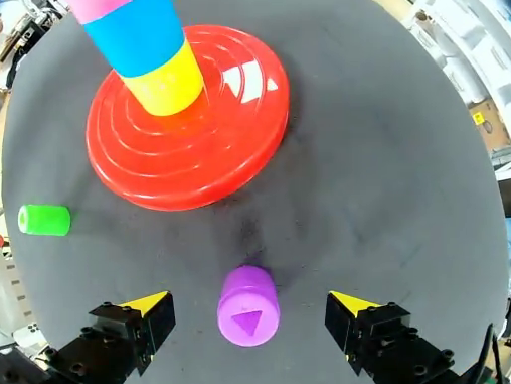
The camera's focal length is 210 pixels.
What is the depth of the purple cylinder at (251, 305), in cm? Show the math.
Real size ~ 2.7 cm
Edge pixels: (218, 305), (278, 305)
Apparent size = 278 - 218 = 60 px
Depth = focal length * real size / apparent size = 210 * 2.7 / 60 = 9.4 cm
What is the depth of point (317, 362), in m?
0.14
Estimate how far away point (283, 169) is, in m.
0.15
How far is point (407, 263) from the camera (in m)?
0.15
